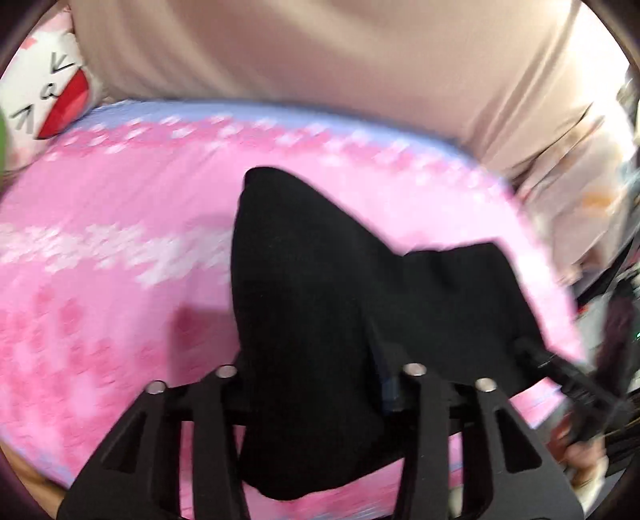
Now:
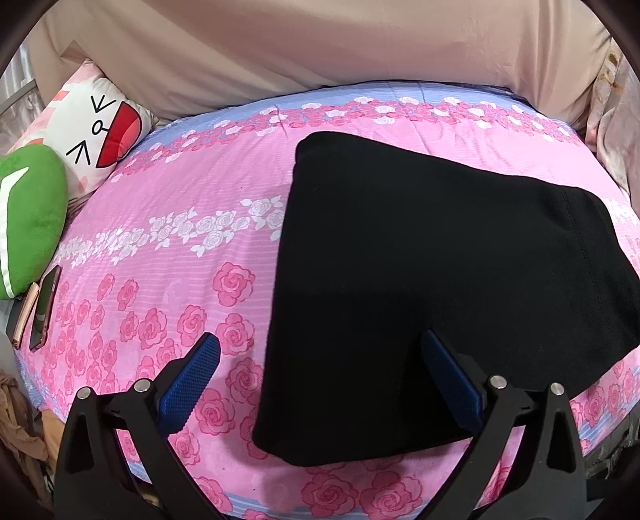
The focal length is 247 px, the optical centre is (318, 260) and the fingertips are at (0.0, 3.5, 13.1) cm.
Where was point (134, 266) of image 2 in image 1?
[72, 283]
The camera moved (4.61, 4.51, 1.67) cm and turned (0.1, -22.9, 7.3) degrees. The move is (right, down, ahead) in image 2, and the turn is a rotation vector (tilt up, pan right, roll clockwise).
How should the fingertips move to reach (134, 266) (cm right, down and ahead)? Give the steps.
Same point in image 1: (72, 283)
Lens distortion: too large to triangulate
Estimated depth ~ 22.6 cm
Right of the camera ~ -21.3 cm
Down from the camera ~ 0.7 cm
From the fingertips = (right, down, depth) - fingertips = (-21.3, 0.7, 22.6) - (0.0, 3.5, 13.1) = (-21.3, -2.8, 9.5) cm
Between the fingers? no
